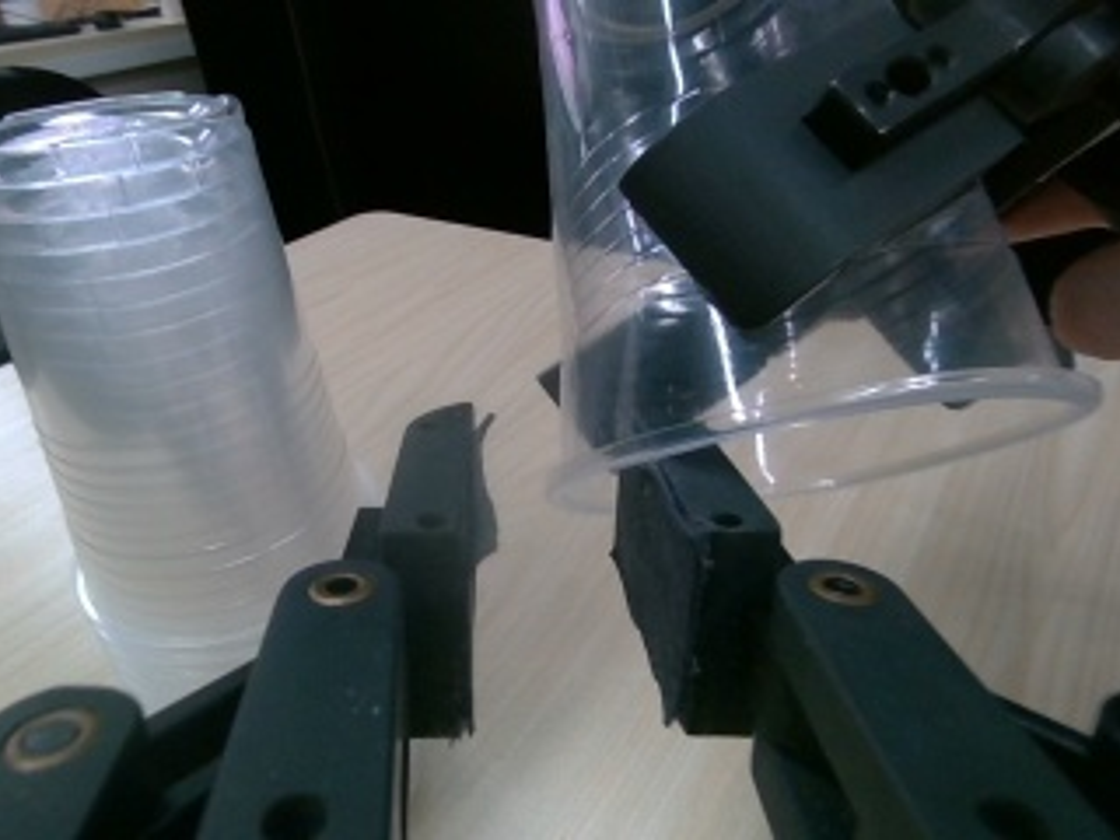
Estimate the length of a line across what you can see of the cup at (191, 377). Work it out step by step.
Physical size ≈ 5.2 cm
Endpoints: (37, 426), (304, 342)
Size in the image = √((304 − 37)² + (426 − 342)²) = 280 px
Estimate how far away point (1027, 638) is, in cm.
24.8
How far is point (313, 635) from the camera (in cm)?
6.6
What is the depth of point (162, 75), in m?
1.545
